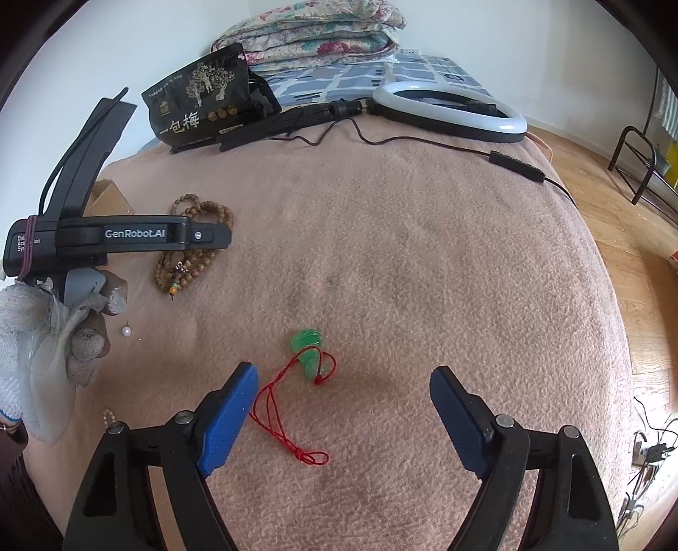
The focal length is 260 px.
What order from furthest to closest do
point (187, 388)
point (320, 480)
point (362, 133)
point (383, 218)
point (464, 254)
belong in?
point (362, 133) > point (383, 218) > point (464, 254) > point (187, 388) > point (320, 480)

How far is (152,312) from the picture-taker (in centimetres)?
17.5

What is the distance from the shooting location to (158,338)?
0.16 m

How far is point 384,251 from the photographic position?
0.17 m

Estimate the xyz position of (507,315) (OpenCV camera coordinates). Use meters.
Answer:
(0.104, 0.013, 0.139)

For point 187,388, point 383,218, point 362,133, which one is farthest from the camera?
point 362,133

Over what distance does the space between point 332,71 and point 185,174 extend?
661mm

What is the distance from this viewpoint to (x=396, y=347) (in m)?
0.14

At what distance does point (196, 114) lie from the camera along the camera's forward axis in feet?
0.95

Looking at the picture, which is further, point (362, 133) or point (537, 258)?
point (362, 133)

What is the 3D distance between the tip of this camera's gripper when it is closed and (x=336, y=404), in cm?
2.1

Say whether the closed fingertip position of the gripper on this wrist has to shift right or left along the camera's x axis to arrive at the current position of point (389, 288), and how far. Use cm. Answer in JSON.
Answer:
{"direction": "right", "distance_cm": 2.9}

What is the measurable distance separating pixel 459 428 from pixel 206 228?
18.3cm

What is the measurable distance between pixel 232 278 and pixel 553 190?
12.93 inches

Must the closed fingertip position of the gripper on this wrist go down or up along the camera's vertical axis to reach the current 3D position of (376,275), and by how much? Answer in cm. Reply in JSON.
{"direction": "up", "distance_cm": 4.8}

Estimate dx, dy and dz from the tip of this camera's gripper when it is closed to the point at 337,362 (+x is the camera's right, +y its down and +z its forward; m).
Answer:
(-0.003, 0.000, 0.010)

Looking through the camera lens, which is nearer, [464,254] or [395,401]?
[395,401]

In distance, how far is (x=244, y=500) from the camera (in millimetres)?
102

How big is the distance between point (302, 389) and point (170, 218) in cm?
12.0

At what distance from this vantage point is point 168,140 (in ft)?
1.10

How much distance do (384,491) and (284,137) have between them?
14.90 inches

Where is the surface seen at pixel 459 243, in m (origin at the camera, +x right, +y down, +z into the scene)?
(0.085, -0.036, 0.171)

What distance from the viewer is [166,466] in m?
0.04

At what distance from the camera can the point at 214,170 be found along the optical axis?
28.3 cm

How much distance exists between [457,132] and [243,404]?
1.136 feet

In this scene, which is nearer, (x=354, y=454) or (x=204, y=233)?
(x=354, y=454)

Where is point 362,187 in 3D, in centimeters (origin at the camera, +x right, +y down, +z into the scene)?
(1.9, -9.4, 21.6)
